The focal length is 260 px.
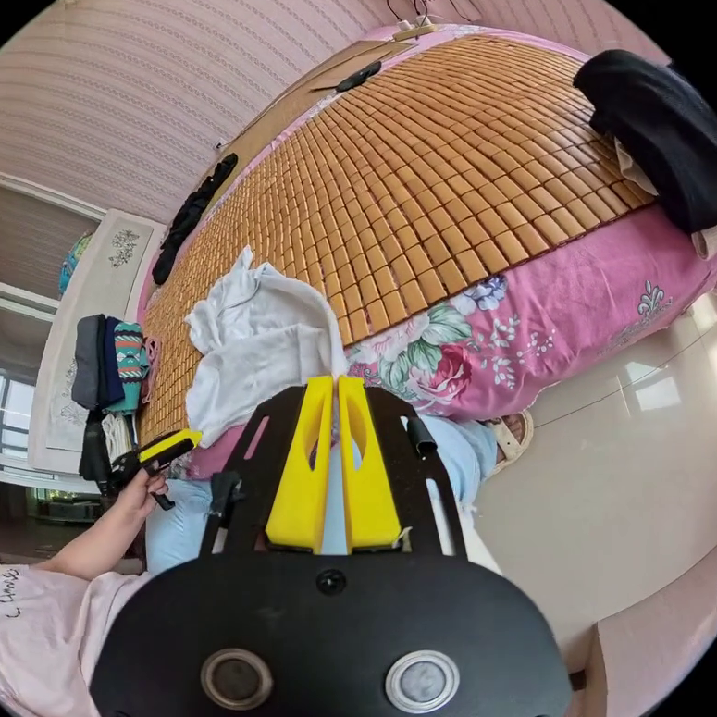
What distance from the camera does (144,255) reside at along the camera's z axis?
131.1cm

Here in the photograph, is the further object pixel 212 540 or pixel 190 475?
pixel 190 475

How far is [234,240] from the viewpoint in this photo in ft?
1.947

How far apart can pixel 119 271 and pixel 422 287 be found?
1847 millimetres

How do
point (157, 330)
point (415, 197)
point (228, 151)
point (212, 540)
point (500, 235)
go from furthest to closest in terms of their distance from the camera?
point (228, 151) > point (157, 330) > point (415, 197) > point (500, 235) > point (212, 540)

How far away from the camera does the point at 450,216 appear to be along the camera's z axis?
26.9 centimetres

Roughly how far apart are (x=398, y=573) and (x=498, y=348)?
0.226 metres

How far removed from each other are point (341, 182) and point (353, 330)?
0.290 meters

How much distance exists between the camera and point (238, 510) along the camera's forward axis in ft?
0.185

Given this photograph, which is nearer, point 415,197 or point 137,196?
point 415,197

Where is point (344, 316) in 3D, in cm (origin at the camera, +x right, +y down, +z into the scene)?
(-1.6, -5.1, 31.6)

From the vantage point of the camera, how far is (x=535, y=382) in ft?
0.769

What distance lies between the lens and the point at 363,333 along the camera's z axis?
29.3 cm

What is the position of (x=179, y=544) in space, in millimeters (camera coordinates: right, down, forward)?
(-333, 353, 338)

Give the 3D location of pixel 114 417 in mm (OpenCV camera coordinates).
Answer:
(-878, 201, 658)

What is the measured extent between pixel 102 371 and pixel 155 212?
160.2 cm

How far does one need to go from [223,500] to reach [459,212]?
1.076 feet

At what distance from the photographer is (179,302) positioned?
0.732m

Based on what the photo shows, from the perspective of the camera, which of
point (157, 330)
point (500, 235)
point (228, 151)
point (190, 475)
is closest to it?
point (500, 235)

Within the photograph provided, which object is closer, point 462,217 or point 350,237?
point 462,217

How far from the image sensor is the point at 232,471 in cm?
6.6

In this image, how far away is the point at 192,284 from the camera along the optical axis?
0.693m

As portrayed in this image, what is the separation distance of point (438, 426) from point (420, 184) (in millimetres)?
301
